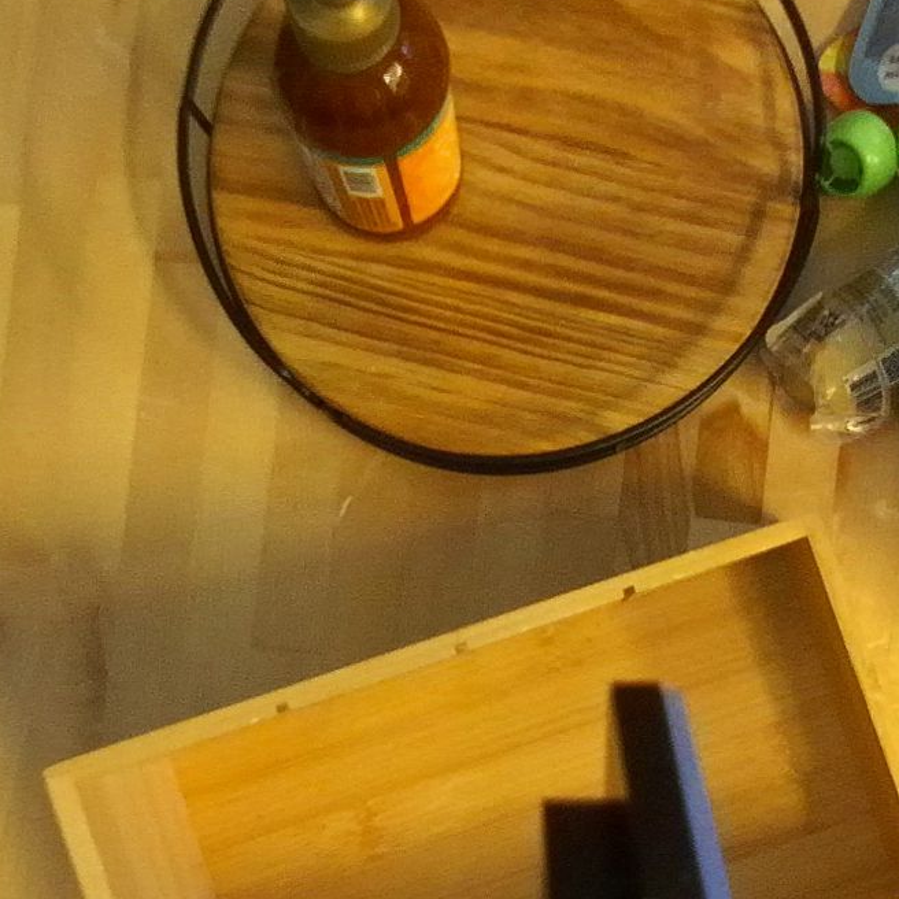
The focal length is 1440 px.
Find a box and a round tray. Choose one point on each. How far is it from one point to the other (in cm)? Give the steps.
Box: pixel (310, 828), depth: about 56.2 cm
Round tray: pixel (510, 340), depth: about 55.1 cm
Offset across the image: about 20.4 cm
Depth offset = 56.2 - 55.1 = 1.1 cm
Distance = sqrt(offset across the image^2 + depth offset^2) = sqrt(20.4^2 + 1.1^2) = 20.4 cm
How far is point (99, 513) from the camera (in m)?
0.578
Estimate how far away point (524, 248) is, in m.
0.551
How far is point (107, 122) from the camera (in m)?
0.580
